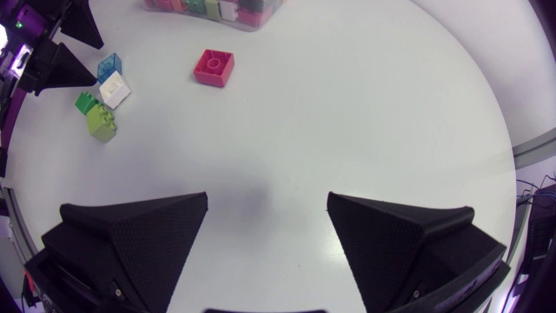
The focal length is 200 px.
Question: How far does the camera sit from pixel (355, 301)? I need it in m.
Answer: 0.145 meters

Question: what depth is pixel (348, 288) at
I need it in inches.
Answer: 5.9 inches

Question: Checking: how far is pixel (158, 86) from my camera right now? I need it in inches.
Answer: 7.6 inches

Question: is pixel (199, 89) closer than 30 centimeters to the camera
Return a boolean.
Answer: true

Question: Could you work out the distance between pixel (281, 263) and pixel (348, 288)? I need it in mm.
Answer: 78 millimeters

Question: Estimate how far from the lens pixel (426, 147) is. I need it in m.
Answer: 0.195 meters

